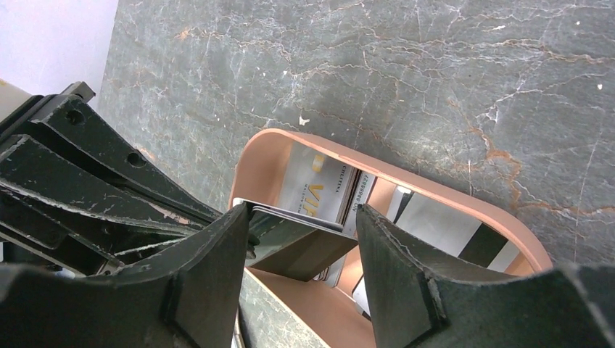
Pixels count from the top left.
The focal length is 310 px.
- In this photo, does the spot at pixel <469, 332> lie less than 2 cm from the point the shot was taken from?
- nope
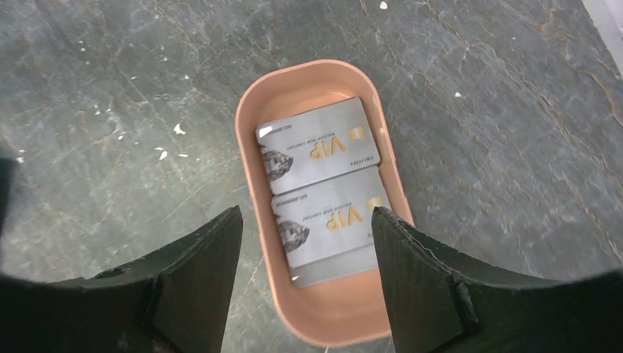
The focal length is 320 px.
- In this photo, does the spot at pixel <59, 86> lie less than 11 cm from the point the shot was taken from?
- nope
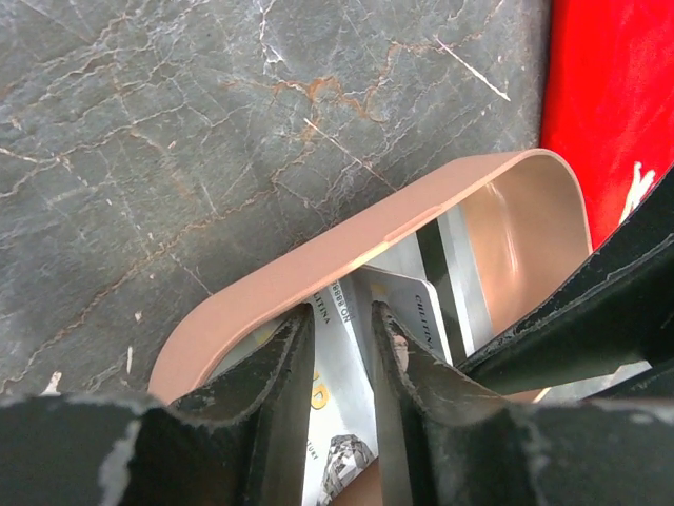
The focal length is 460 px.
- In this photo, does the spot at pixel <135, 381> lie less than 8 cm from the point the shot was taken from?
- nope
